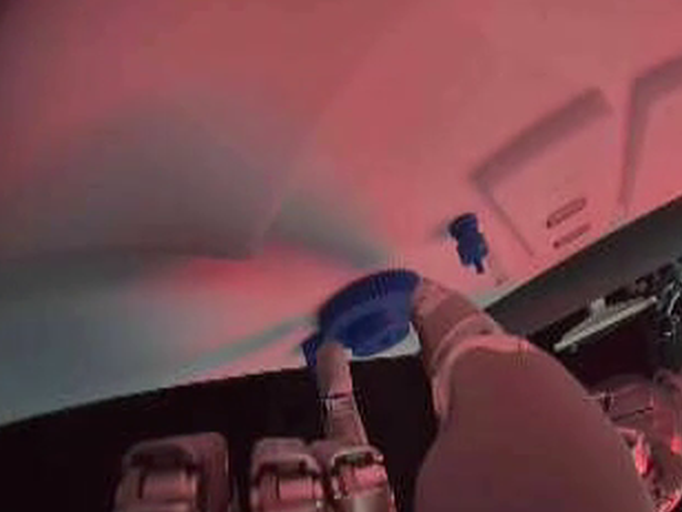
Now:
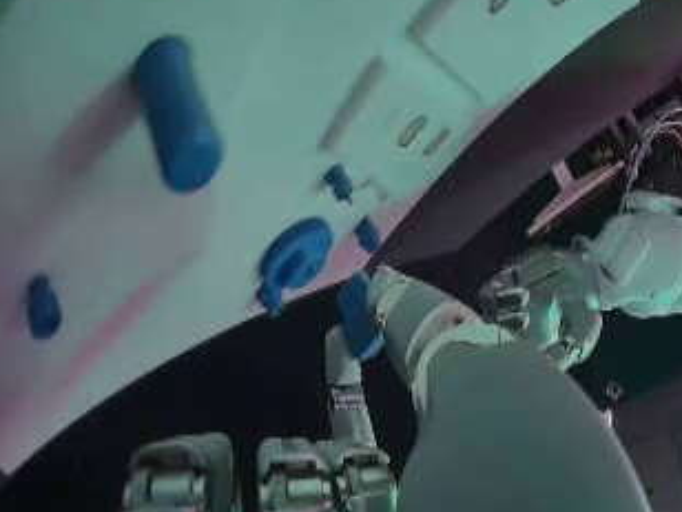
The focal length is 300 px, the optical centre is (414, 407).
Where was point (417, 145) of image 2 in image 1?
[556, 231]
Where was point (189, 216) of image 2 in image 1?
[253, 173]
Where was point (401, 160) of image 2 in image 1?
[530, 242]
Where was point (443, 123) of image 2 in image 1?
[590, 216]
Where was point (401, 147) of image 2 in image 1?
[545, 226]
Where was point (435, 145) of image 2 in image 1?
[567, 239]
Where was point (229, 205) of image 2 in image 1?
[322, 192]
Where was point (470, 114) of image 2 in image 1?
[609, 215]
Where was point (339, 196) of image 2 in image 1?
[467, 257]
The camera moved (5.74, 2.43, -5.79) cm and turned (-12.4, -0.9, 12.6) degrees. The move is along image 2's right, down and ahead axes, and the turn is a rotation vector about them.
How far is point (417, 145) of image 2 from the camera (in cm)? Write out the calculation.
Match in image 1: (556, 231)
Lens distortion: too large to triangulate
Depth ≈ 18.4 cm
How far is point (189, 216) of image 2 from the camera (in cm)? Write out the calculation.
Match in image 1: (253, 173)
Lens distortion: too large to triangulate
Depth ≈ 10.8 cm
